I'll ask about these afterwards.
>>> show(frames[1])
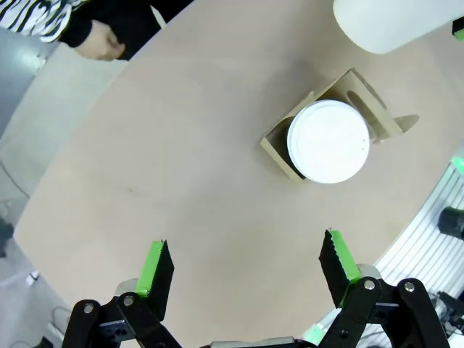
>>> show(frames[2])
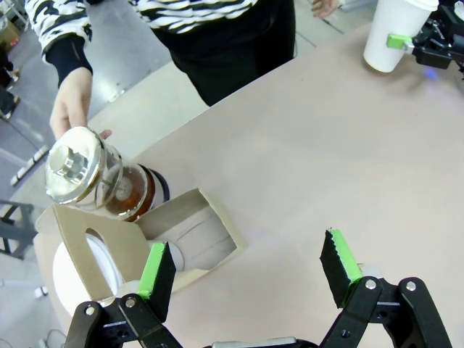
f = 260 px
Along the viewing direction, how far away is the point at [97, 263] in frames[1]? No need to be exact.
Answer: I'd say 18 inches.
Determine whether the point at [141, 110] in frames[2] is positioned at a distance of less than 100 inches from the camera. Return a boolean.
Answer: True
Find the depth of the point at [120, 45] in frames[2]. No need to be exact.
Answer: About 73 inches.
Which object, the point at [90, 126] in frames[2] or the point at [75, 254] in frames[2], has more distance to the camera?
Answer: The point at [90, 126] in frames[2], I'd say.
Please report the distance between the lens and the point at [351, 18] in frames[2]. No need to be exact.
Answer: Maybe 58 inches.
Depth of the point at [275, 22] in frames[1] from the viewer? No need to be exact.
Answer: 17 inches.
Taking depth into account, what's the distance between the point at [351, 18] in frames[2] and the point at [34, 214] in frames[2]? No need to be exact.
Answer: It comes to 105 inches.
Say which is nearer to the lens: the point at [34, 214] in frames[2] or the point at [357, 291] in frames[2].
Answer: It looks like the point at [357, 291] in frames[2] is nearer.
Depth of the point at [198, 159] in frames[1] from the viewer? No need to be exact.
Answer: Roughly 17 inches from the viewpoint.
